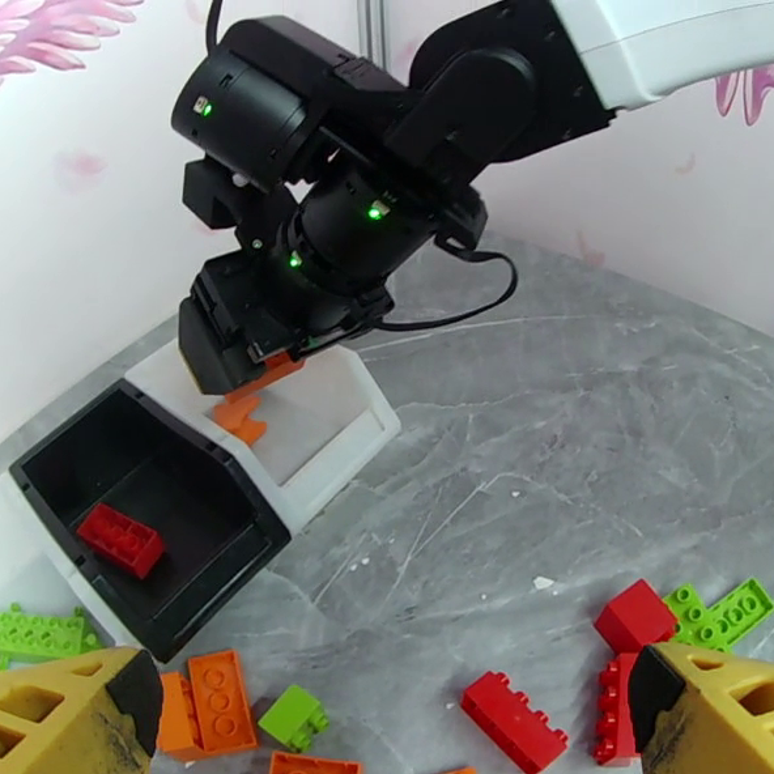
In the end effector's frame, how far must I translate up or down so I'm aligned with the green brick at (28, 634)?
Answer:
down by 0.183 m
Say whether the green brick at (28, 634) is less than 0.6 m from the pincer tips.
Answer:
yes
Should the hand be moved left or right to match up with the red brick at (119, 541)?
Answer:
left
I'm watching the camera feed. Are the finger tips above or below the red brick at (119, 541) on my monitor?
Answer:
below
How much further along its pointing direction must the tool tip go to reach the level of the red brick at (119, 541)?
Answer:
0.206 m
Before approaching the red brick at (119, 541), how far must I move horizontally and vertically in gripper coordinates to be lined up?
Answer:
left by 0.196 m, down by 0.152 m
